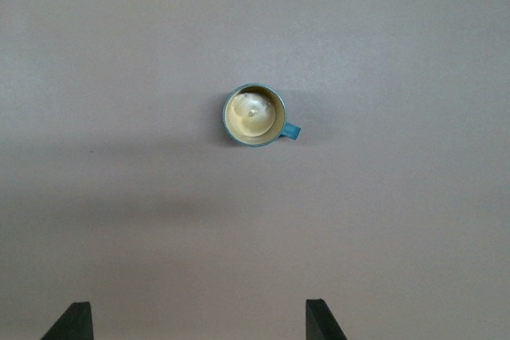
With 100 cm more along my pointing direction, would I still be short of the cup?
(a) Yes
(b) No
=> b
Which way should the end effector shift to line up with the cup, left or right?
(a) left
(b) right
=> b
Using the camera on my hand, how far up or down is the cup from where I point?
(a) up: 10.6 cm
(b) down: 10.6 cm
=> a
